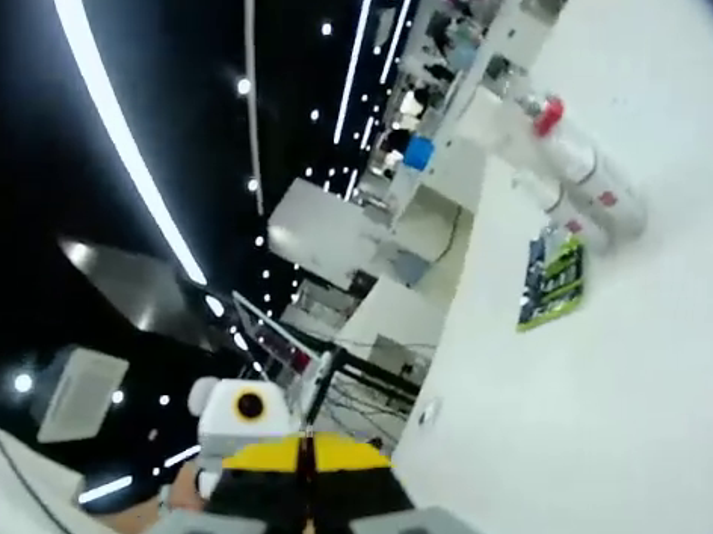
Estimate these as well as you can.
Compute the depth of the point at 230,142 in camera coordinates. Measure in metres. 3.177 m
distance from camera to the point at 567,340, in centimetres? 25.0 cm
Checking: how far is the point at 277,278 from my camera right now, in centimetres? 562.2 cm
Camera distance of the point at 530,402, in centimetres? 25.5 cm
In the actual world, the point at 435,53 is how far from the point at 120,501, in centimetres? 927.6 cm
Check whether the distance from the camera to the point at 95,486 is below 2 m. No
